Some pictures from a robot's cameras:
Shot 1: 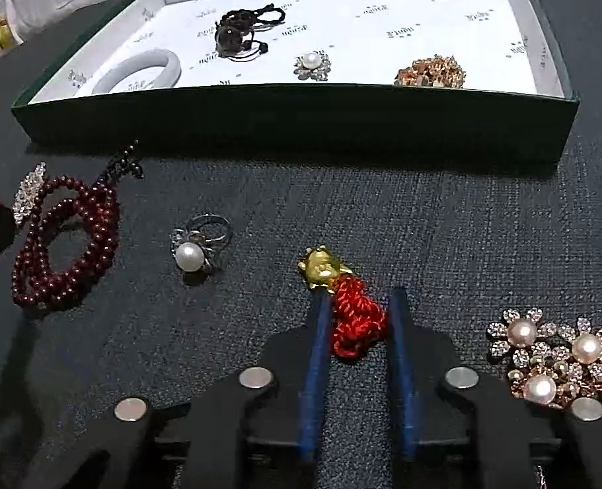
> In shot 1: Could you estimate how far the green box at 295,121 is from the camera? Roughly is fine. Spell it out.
One hundred sixty-seven millimetres.
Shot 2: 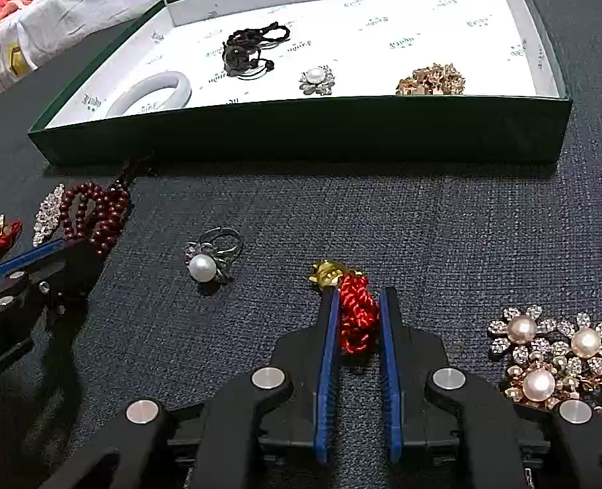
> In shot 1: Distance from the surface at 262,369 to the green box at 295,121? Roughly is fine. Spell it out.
One hundred fourteen millimetres.
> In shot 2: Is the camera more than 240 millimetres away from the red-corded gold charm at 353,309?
No.
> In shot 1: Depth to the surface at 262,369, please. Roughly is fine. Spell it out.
Eighty-four millimetres.
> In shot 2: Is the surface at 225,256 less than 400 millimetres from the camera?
Yes.
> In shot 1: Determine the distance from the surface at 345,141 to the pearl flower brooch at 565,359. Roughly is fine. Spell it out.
One hundred twenty-two millimetres.
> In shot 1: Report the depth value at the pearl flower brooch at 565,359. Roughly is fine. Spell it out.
Ninety-eight millimetres.
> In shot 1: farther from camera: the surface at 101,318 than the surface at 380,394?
Yes.
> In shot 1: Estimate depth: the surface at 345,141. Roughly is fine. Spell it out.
One hundred seventy millimetres.
